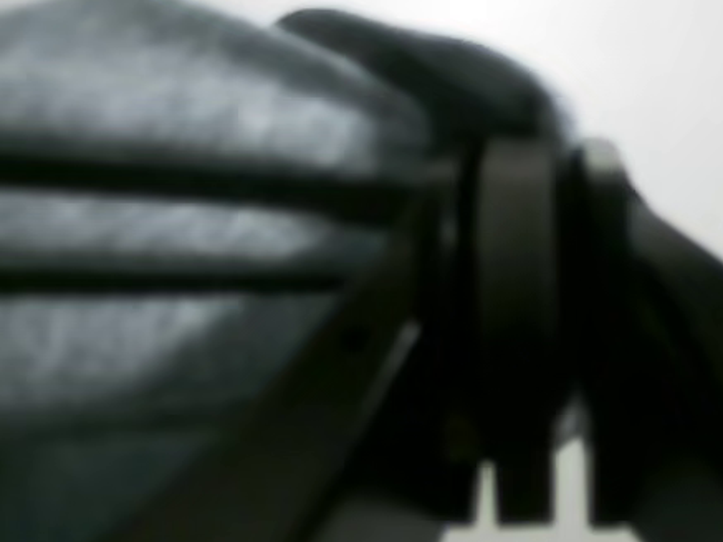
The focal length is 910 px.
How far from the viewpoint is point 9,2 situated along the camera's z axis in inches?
7.66

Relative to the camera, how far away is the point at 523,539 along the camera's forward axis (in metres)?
0.227

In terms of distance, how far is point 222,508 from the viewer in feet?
0.225

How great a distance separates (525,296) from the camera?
0.096 meters
